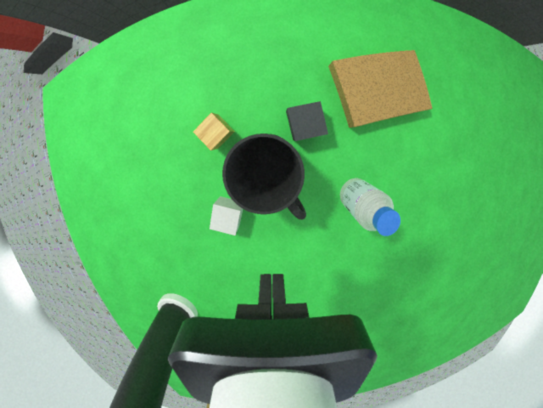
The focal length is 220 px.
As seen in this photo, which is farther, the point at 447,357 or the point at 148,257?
the point at 447,357

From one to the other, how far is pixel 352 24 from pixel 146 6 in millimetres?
560

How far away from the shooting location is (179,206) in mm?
334

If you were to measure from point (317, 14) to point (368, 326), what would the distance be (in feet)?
2.032

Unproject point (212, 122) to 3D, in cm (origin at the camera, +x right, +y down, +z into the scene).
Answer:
(-7.6, -10.4, 25.9)

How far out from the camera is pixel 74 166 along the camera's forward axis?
0.315m

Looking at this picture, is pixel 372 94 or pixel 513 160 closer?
pixel 372 94

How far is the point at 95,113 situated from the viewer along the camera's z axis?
0.283m

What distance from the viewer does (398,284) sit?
0.376m

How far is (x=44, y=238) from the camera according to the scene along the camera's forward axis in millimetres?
1468

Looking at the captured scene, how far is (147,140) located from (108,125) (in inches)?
3.81

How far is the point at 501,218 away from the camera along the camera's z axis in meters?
0.325

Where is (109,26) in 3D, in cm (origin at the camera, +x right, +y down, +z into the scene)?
(-48.8, -53.4, 36.5)

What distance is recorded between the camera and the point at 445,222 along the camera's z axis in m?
0.331

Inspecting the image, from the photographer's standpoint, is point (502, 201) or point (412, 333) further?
point (412, 333)

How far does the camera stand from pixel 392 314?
15.96 inches

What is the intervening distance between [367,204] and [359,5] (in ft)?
1.034
